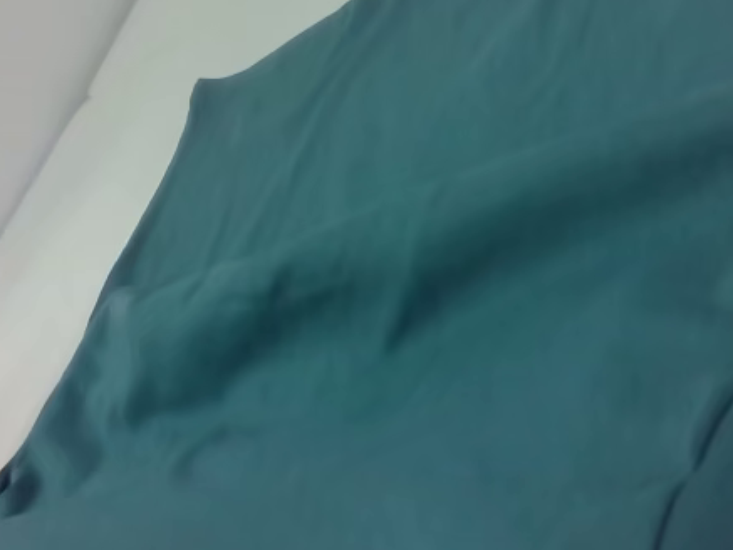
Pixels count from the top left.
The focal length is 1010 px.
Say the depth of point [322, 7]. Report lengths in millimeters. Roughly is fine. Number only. 664
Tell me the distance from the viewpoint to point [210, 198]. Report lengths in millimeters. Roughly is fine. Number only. 613
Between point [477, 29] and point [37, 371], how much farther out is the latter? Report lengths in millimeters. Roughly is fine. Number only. 231
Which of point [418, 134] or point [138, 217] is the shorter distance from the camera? point [418, 134]
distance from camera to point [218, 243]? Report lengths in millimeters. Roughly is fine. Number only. 568
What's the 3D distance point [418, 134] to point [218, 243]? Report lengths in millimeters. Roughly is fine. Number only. 158
